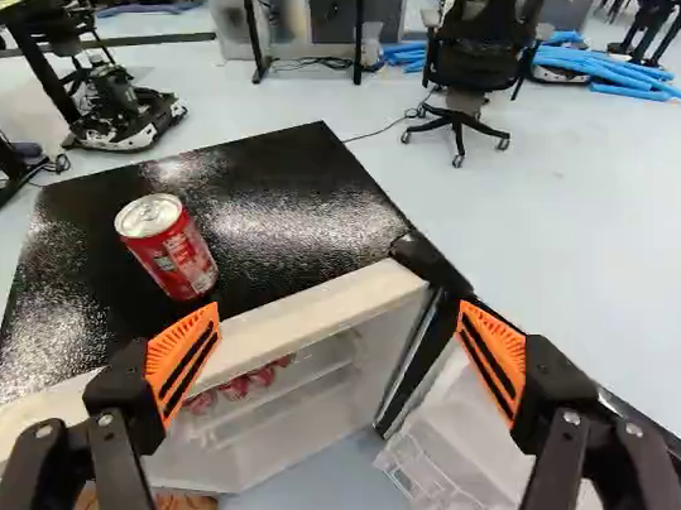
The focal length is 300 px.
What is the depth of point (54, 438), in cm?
9.8
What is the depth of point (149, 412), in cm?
11.6
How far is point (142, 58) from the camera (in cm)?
302.6
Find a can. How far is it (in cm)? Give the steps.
Pixel: (181, 259)
Opposite edges: (134, 201), (209, 290)
Size in pixels = √((209 − 134)² + (290 − 201)²) = 116 px
Actual size ≈ 11.1 cm
Depth = focal length × actual size / size in pixels = 300 × 11.1 / 116 = 28.7 cm
